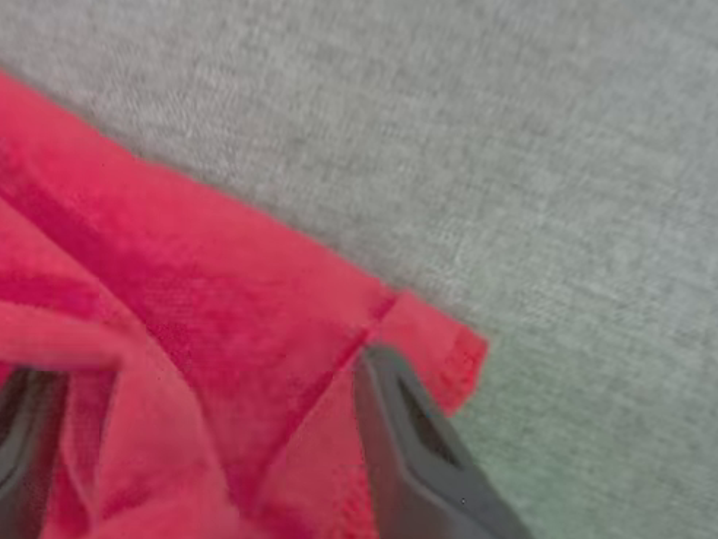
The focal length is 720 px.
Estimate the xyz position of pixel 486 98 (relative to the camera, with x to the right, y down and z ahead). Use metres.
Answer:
(0.024, -0.034, 0.150)

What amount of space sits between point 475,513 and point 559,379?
0.07m

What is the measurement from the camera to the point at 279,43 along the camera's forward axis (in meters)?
0.14

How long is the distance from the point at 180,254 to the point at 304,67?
0.05 metres

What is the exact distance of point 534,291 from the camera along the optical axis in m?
0.15

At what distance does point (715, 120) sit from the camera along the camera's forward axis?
157mm

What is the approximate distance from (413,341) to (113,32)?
0.09 m

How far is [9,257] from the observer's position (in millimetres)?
113

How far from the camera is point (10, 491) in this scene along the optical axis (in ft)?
0.25

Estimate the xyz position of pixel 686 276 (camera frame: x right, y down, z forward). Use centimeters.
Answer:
(6.0, 0.1, 15.3)

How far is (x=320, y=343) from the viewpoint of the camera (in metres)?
0.13

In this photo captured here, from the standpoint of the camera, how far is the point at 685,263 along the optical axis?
153 mm

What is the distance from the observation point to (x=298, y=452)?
123mm

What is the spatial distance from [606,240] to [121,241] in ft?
0.30

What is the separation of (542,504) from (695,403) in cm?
3.4

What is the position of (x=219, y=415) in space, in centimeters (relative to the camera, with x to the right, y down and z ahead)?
(-2.4, 2.6, 12.5)

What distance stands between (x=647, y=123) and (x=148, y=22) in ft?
0.33

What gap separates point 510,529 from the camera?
81mm
